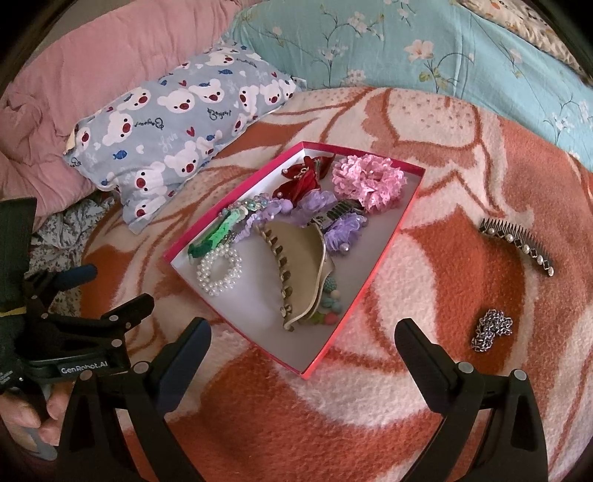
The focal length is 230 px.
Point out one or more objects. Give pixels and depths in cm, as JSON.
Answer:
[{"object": "orange-and-cream blanket", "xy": [463, 185], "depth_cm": 26.8}, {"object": "red box", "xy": [352, 272], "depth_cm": 21.2}]

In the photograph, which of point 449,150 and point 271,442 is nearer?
point 271,442

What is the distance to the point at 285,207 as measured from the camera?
268 mm

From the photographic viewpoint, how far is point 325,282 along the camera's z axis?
0.662ft

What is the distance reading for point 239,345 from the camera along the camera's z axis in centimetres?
18.2

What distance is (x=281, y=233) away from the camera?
0.730ft

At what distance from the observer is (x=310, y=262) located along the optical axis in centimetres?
19.3

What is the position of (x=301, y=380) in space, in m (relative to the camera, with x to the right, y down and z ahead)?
(0.000, 0.098, 0.158)

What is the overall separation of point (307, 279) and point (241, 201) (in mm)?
159

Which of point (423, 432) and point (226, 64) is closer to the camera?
point (423, 432)

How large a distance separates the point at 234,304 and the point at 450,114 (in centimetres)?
49.8

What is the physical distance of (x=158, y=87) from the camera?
298 mm

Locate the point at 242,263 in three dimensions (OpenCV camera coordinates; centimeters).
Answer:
(-6.4, 1.0, 24.3)

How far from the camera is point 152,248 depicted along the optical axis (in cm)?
29.9

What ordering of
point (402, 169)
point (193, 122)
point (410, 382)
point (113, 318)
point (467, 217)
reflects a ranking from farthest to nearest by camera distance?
1. point (193, 122)
2. point (402, 169)
3. point (467, 217)
4. point (410, 382)
5. point (113, 318)

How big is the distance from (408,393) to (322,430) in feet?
0.23

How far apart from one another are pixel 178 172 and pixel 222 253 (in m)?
0.25

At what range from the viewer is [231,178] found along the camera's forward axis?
371mm
